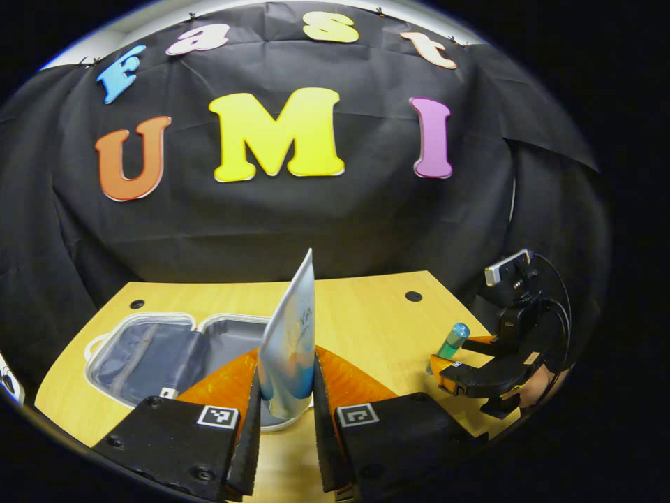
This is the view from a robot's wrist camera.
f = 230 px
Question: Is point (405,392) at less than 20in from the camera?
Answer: Yes.

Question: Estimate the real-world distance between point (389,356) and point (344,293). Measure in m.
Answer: About 0.250m.

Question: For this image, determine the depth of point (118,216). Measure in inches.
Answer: About 16.4in.

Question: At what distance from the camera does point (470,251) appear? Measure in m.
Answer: About 0.768m.

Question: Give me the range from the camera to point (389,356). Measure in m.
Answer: About 0.400m.

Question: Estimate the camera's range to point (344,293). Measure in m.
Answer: About 0.605m.

